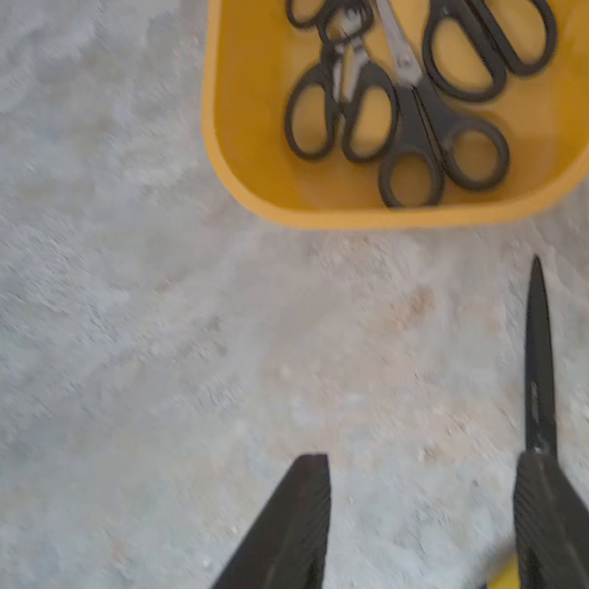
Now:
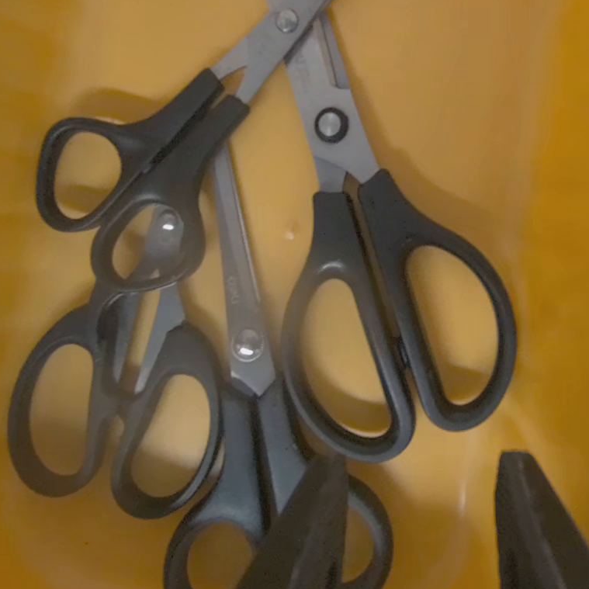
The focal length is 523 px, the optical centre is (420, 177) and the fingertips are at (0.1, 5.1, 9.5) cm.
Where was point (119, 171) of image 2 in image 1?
out of view
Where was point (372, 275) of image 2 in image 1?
[466, 4]
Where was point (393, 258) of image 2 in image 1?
out of view
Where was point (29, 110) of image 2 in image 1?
out of view
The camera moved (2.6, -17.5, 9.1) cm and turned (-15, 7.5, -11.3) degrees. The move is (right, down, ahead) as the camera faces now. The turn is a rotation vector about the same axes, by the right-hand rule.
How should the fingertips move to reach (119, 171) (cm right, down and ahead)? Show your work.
Match in image 1: out of view, so can't triangulate
Depth by eye ~ 15.4 cm
Right of the camera = (x - centre x) * depth / focal length = (119 - 420) * 15.4 / 523 = -8.9 cm
Down from the camera = (y - centre y) * depth / focal length = (171 - 177) * 15.4 / 523 = -0.2 cm
Offset = (right, down, depth) - fingertips = (-8.9, -0.2, 15.4) - (0.1, 5.1, 9.5) = (-9.0, -5.3, 5.9) cm
Is that point where the fingertips would close? no
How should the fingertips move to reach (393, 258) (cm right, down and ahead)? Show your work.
Match in image 1: out of view, so can't triangulate
Depth by eye ~ 15.6 cm
Right of the camera ~ -0.8 cm
Down from the camera ~ 2.2 cm
Offset = (right, down, depth) - fingertips = (-0.8, 2.2, 15.6) - (0.1, 5.1, 9.5) = (-0.9, -2.9, 6.1) cm
Is that point where the fingertips would close? no
